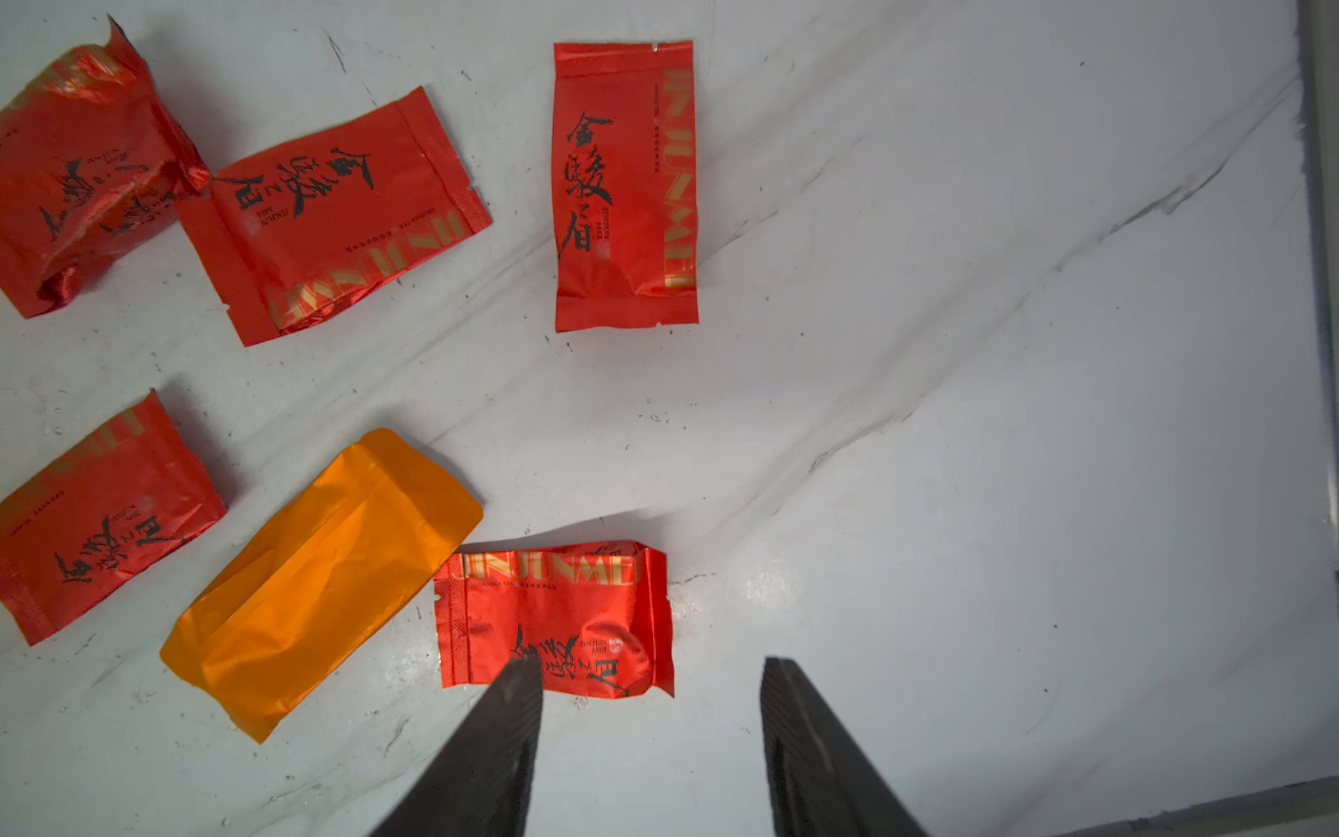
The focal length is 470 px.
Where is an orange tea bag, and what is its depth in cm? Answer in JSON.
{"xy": [356, 545], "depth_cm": 17.9}
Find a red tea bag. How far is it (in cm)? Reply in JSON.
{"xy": [625, 123], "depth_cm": 17.6}
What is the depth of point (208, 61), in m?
0.188
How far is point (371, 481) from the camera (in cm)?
17.8
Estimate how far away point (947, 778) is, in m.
0.209
